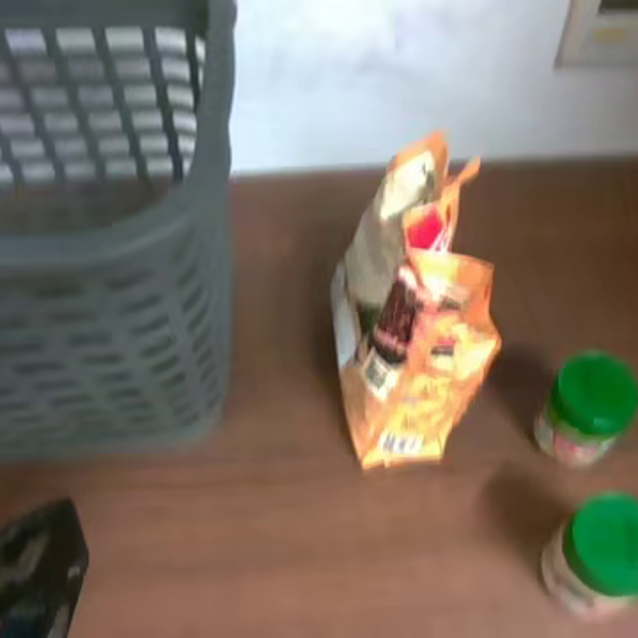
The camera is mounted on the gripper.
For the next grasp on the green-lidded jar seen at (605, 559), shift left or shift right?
right
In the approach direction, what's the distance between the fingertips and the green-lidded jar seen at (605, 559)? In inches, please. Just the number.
7.9
